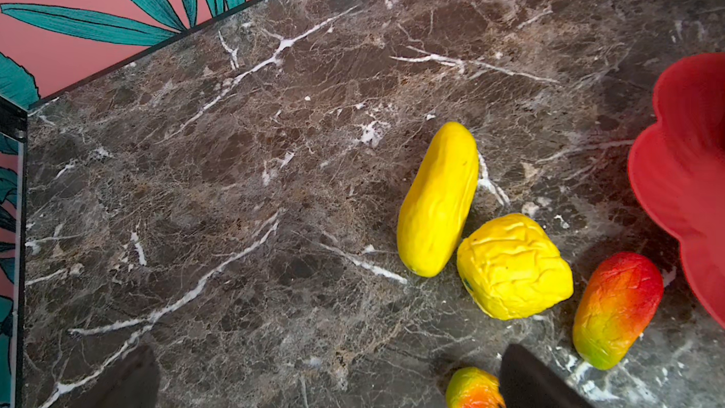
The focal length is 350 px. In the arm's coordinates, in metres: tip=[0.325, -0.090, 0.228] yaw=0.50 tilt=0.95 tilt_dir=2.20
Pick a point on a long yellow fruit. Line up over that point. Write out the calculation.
Long yellow fruit: at (435, 197)
Going straight down, the gripper lands at: (378, 358)
Offset right in the picture ~ 0.055 m
Offset up in the picture ~ 0.105 m
Picture right, in the arm's axes = (cos(yaw), sin(yaw)) = (cos(0.50), sin(0.50)) = (0.878, 0.479)
Picture up, in the arm's axes = (-sin(yaw), cos(yaw)) = (-0.479, 0.878)
Move = offset right * picture right + offset up * picture up = 0.055 * (0.878, 0.479) + 0.105 * (-0.479, 0.878) = (-0.002, 0.119) m
New position = tip + move = (0.325, -0.090) + (-0.002, 0.119) = (0.323, 0.029) m
Distance to move = sqrt((-0.002)**2 + 0.119**2) = 0.119 m
Lined up before the move (within 0.02 m)? 0.119 >= 0.02, so no
